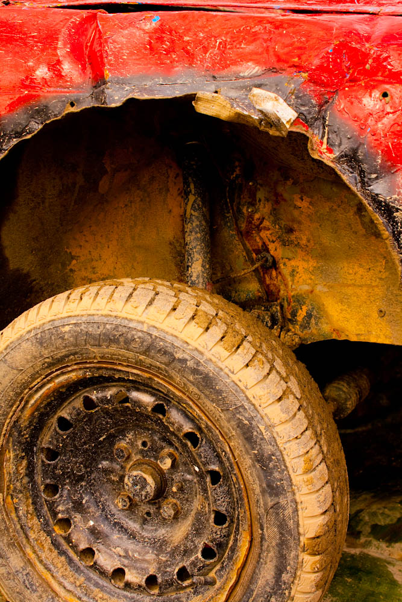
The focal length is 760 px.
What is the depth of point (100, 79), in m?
0.983
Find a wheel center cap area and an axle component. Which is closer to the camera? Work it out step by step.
Wheel center cap area: at (144, 481), depth ≈ 107.1 cm
Axle component: at (347, 392), depth ≈ 124.3 cm
Comparison: 107.1 < 124.3
Closer: wheel center cap area
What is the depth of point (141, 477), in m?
1.071
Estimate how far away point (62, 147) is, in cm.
118.1
